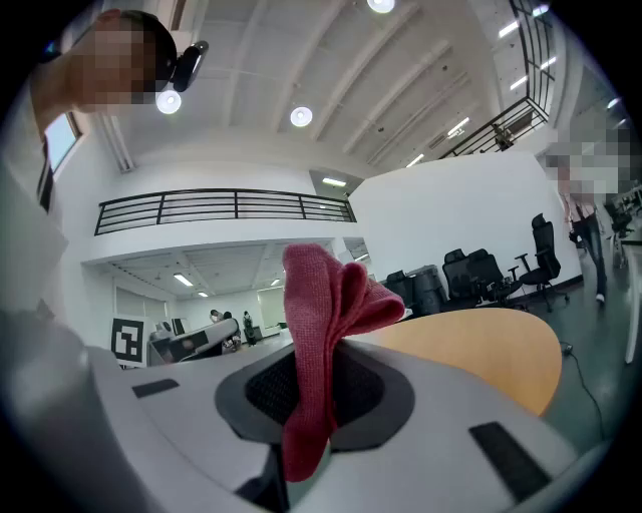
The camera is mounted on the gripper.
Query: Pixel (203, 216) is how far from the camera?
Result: 2.517 metres
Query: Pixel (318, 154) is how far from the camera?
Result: 4.658 metres
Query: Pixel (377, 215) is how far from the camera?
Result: 3.540 metres
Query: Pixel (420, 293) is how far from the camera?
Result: 2.170 metres
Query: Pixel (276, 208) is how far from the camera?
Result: 3.347 metres
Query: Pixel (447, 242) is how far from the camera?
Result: 2.288 metres
